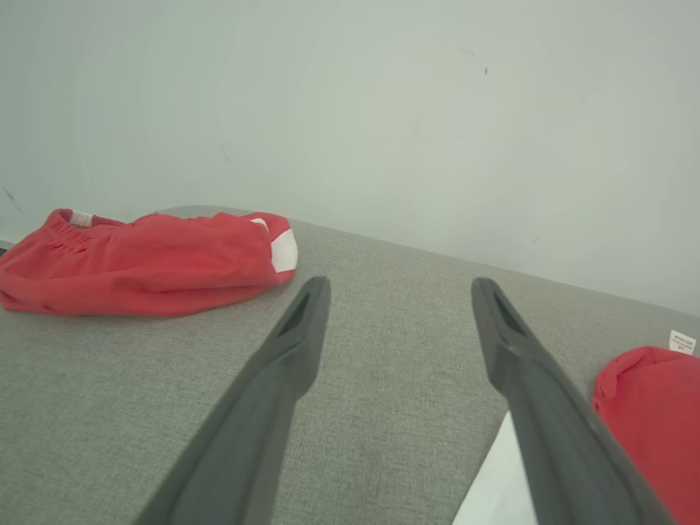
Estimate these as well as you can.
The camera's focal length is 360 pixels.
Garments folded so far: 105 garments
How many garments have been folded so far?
105 garments
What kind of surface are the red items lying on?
They are lying on a flat grey surface that looks like woven fabric.
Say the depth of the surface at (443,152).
58.8 cm
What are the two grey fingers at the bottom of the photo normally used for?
They are used to grip and pick up objects.
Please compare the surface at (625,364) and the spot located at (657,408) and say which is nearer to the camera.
the spot located at (657,408)
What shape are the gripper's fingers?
Long and tapered
